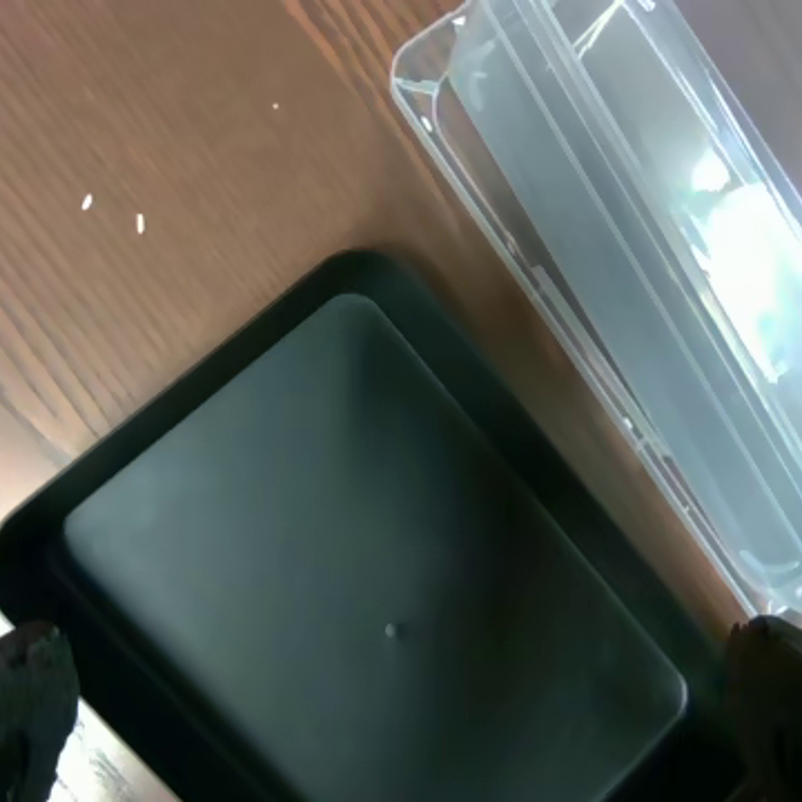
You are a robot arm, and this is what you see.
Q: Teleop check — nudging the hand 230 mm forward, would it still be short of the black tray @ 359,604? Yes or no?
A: No
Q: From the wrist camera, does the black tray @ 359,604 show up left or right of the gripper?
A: I'm going with left.
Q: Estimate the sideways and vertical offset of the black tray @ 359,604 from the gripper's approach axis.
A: Shift 15 mm left and 137 mm down.
